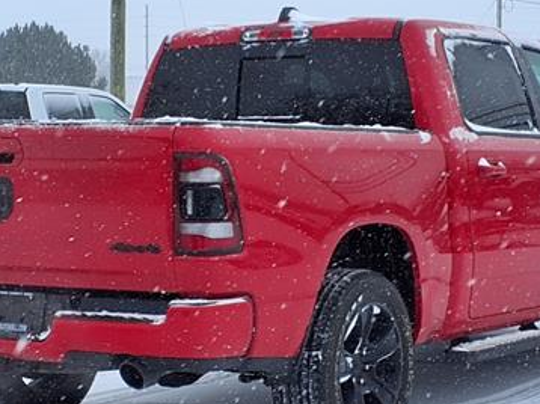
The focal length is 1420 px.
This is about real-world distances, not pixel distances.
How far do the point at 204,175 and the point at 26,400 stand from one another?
2.18 metres

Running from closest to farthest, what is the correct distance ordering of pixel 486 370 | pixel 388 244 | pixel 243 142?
pixel 243 142
pixel 388 244
pixel 486 370

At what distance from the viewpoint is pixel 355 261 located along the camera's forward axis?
20.5ft

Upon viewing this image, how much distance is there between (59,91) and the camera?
19.0 meters

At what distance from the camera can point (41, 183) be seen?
17.4 ft

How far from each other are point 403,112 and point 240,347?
72.0 inches

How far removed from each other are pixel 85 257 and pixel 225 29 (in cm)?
243

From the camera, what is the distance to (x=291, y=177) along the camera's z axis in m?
5.33

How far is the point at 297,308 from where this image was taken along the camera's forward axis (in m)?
5.42

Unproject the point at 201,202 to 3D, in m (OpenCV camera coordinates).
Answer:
(-0.24, 0.00, 5.06)

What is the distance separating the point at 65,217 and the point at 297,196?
87 centimetres

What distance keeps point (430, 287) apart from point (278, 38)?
161cm

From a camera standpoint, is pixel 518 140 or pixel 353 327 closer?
pixel 353 327

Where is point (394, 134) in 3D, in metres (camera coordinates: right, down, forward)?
(0.52, -0.28, 6.00)

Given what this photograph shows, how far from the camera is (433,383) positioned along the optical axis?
7.79 metres

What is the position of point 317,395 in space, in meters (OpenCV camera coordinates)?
(0.19, 0.76, 5.55)

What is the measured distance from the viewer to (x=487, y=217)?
6.59 m

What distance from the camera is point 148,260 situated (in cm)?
510

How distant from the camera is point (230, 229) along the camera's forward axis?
5.09 meters

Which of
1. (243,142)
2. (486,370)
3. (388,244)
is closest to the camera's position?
(243,142)

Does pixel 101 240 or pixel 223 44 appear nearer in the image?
pixel 101 240

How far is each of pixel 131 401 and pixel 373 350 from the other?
5.96 ft

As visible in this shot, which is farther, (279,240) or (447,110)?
(447,110)
